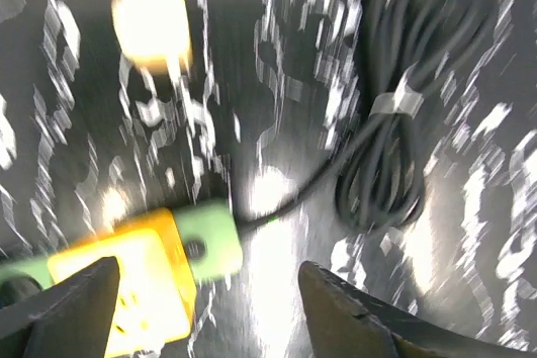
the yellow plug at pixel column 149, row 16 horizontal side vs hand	Left.
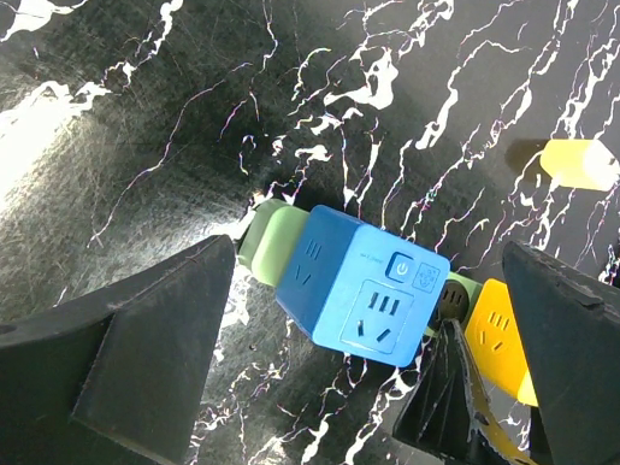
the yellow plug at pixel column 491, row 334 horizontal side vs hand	Right.
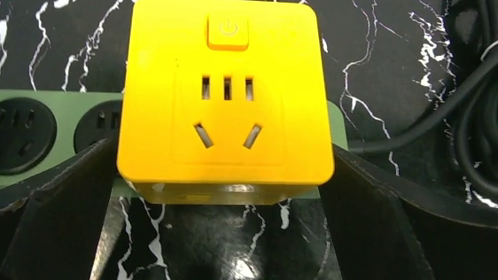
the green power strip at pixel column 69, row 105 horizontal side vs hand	Left.
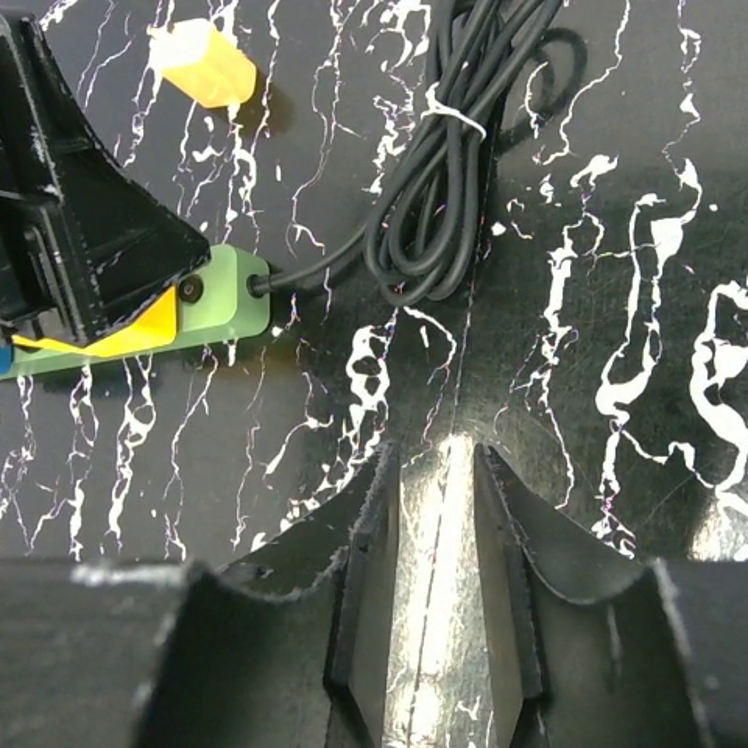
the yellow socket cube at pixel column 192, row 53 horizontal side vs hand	Left.
